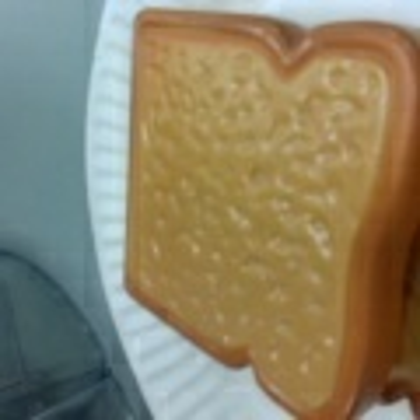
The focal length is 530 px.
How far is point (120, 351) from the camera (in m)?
0.244
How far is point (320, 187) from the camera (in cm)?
10.4
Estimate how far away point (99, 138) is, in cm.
19.2
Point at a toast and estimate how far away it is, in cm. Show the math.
Location: (264, 218)
Opposite edges: (273, 19), (273, 397)
Apparent size = 397 − 19 = 378 px
Actual size ≈ 8.1 cm
Distance = focal length × actual size ÷ apparent size = 530 × 8.1 ÷ 378 = 11.4 cm
